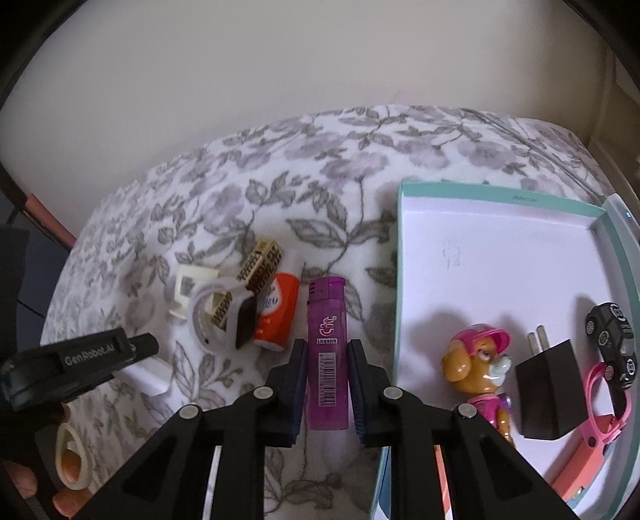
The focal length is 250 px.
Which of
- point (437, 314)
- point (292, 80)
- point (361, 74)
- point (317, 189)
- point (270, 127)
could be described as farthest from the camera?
point (270, 127)

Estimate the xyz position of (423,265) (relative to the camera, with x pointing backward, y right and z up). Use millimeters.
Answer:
(-164, 69, 12)

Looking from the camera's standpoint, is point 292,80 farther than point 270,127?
No

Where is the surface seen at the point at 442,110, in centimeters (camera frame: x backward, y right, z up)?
(-25.8, 16.8, 24.4)

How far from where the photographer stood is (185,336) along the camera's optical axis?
19.1 centimetres

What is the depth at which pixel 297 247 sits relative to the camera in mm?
202

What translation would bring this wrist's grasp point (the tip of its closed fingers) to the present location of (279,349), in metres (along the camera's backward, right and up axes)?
(-0.030, -0.031, -0.009)

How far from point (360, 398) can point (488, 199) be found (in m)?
0.177

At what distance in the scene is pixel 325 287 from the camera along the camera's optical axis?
12.9cm

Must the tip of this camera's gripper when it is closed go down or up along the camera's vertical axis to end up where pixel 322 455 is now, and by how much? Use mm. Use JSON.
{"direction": "down", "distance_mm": 71}

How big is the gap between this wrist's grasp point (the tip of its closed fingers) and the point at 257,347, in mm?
66

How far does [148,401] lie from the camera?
16.9 centimetres

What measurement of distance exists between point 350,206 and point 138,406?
0.284 m

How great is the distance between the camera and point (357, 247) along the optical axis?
0.615ft

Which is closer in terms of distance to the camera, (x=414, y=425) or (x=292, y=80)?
(x=414, y=425)

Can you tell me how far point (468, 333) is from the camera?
109 millimetres

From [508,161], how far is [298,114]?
313 millimetres

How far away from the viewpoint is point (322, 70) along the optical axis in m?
0.263

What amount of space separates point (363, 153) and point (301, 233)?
12.0 centimetres

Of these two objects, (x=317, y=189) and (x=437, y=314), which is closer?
(x=437, y=314)

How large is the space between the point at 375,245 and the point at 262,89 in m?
0.334

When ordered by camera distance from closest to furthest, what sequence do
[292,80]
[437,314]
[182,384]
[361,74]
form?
[437,314], [182,384], [361,74], [292,80]

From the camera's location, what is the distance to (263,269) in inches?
7.27

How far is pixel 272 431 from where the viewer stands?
6.6cm

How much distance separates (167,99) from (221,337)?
18.57 inches

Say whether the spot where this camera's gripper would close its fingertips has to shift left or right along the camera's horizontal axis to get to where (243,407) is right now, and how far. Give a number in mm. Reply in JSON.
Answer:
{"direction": "left", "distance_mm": 28}

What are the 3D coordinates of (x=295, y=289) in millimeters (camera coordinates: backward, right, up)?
(-171, -20, -5)
